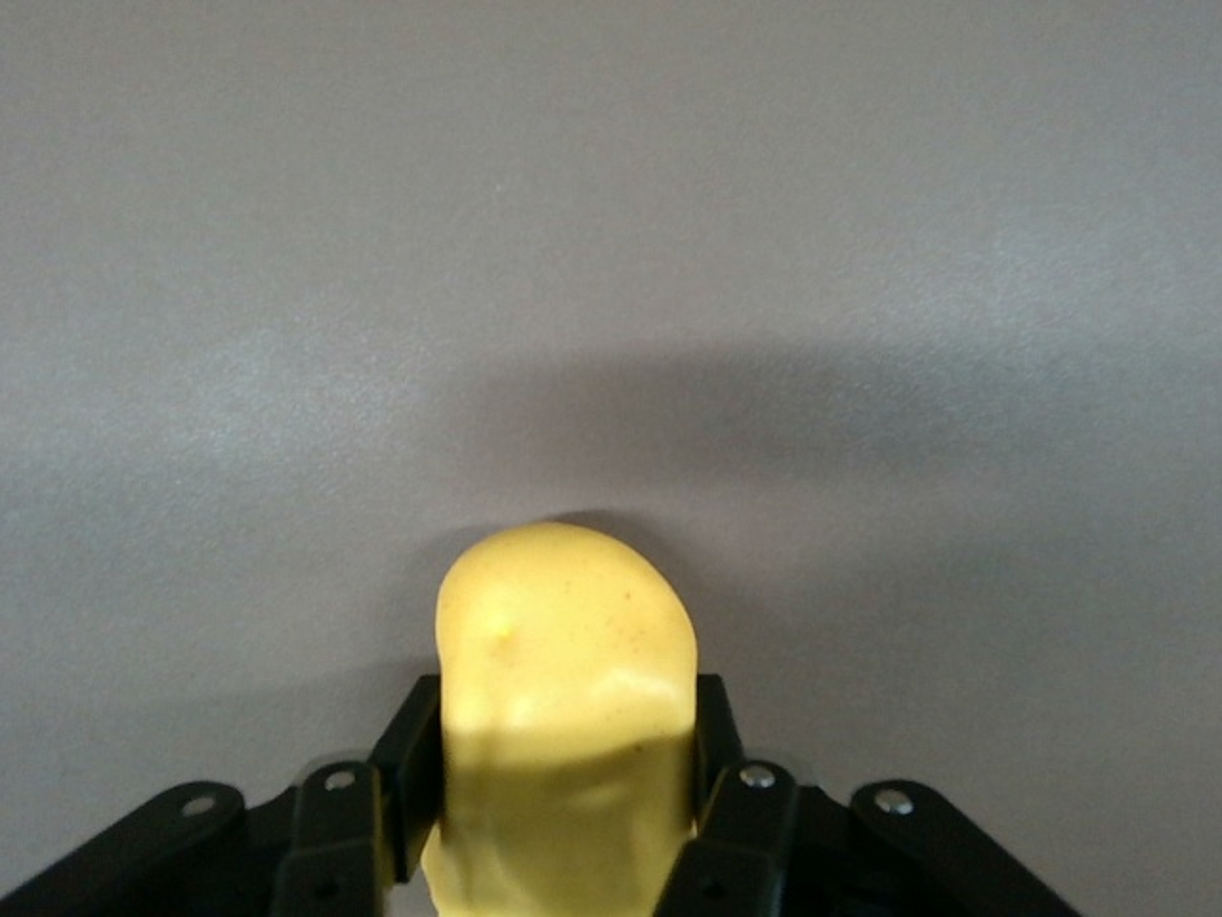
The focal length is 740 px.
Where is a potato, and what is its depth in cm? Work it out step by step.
Location: (560, 717)
Endpoints: (441, 717), (695, 724)
Span in pixels = √((695 - 441)² + (724 - 717)²) = 254 px
True span ≈ 4.6 cm
Depth = focal length · true span / span in pixels = 740 · 4.6 / 254 = 13.4 cm
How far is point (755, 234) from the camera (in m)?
0.161
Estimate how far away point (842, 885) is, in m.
0.103
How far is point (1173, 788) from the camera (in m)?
0.174
